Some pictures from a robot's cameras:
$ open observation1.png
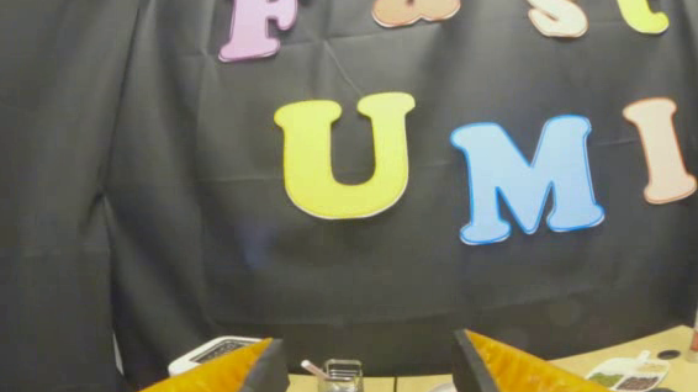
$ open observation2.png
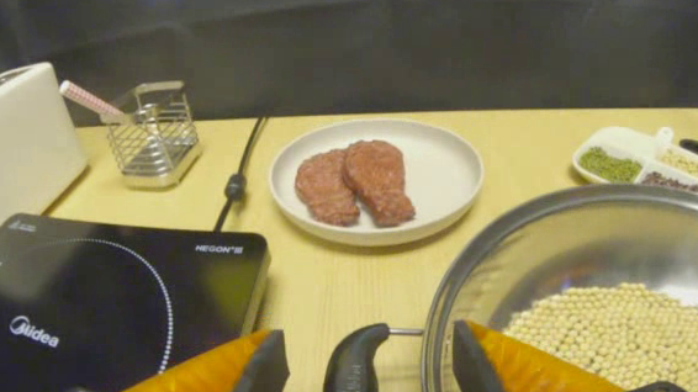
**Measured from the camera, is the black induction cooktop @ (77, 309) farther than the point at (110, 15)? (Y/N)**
N

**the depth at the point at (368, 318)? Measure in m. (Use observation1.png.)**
The point at (368, 318) lies at roughly 0.927 metres from the camera.

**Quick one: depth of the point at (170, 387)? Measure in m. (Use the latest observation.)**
The camera's distance to the point at (170, 387) comes out to 0.105 metres.

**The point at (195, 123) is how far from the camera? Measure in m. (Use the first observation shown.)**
The range from the camera to the point at (195, 123) is 1.016 metres.

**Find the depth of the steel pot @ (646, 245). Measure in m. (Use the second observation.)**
The steel pot @ (646, 245) appears at a camera distance of 0.240 metres.

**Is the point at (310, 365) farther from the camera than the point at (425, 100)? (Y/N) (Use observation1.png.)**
N

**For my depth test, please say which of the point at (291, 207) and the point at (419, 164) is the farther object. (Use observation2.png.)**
Of the point at (291, 207) and the point at (419, 164), the more remote from the camera is the point at (419, 164).

